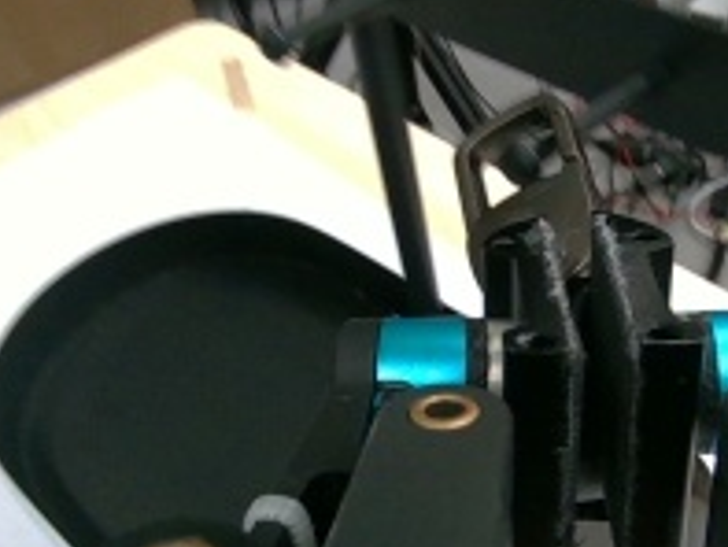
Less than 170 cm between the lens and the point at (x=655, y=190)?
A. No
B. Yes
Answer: B.
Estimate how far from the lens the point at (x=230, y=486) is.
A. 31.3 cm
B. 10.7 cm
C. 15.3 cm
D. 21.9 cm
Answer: A.
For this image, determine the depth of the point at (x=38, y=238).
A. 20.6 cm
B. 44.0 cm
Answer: B.
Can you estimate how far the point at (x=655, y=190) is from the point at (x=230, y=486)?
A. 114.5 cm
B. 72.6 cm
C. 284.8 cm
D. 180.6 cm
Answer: A.
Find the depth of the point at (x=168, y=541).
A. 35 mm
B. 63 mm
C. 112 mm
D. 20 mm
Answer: B.
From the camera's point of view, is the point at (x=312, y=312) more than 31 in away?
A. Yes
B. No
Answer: B.
